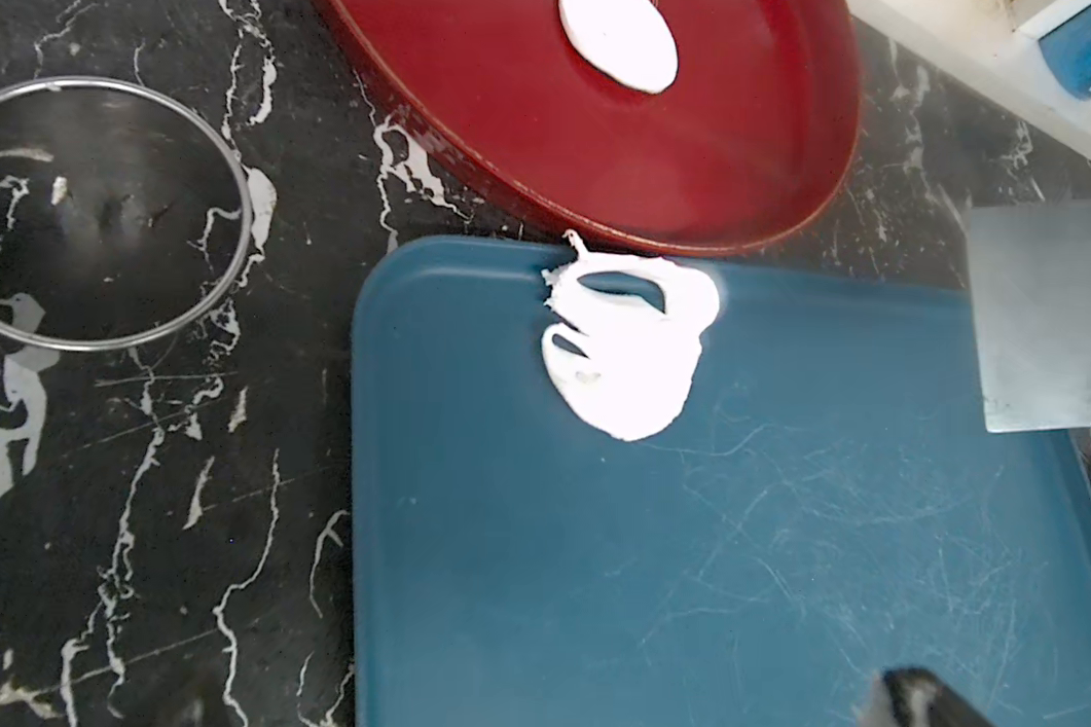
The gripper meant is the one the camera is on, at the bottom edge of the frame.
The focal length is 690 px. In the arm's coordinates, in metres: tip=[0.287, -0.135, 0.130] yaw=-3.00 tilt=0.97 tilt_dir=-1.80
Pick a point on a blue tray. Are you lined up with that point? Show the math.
Blue tray: pixel (633, 619)
Where the gripper would land if it went straight down: (361, 672)
Error right in the picture ≈ 0.091 m
Error up in the picture ≈ 0.013 m
Picture right, in the arm's axes = (cos(yaw), sin(yaw)) = (cos(-3.00), sin(-3.00)) = (-0.990, -0.141)
Picture up, in the arm's axes = (-sin(yaw), cos(yaw)) = (0.141, -0.990)
Move = error right × picture right + error up × picture up = 0.091 × (-0.990, -0.141) + 0.013 × (0.141, -0.990) = (-0.088, -0.026) m
Target = tip + move = (0.287, -0.135) + (-0.088, -0.026) = (0.199, -0.161) m
Length of the move = √((-0.088)² + (-0.026)²) = 0.092 m
Lined up (within 0.02 m)? 0.092 ≥ 0.02, so no
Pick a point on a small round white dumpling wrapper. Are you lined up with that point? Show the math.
Small round white dumpling wrapper: pixel (613, 24)
Where the gripper would land if it went straight down: (361, 672)
Error right in the picture ≈ 0.089 m
Error up in the picture ≈ 0.255 m
Picture right, in the arm's axes = (cos(yaw), sin(yaw)) = (cos(-3.00), sin(-3.00)) = (-0.990, -0.141)
Picture up, in the arm's axes = (-sin(yaw), cos(yaw)) = (0.141, -0.990)
Move = error right × picture right + error up × picture up = 0.089 × (-0.990, -0.141) + 0.255 × (0.141, -0.990) = (-0.052, -0.265) m
Target = tip + move = (0.287, -0.135) + (-0.052, -0.265) = (0.235, -0.400) m
Length of the move = √((-0.052)² + (-0.265)²) = 0.270 m
Lined up (within 0.02 m)? 0.270 ≥ 0.02, so no
